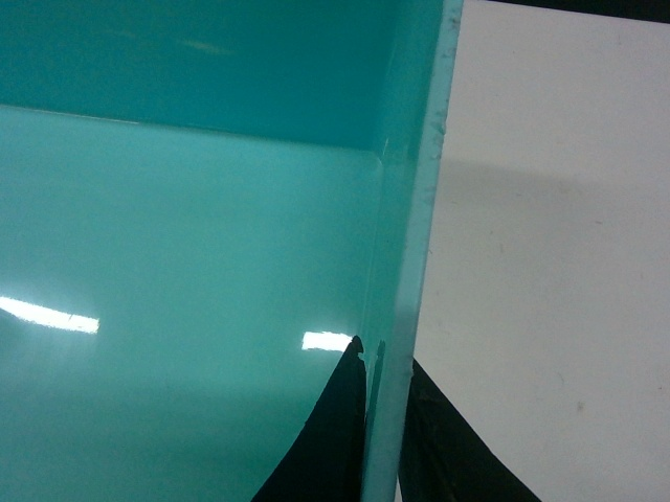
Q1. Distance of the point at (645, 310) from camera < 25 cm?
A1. Yes

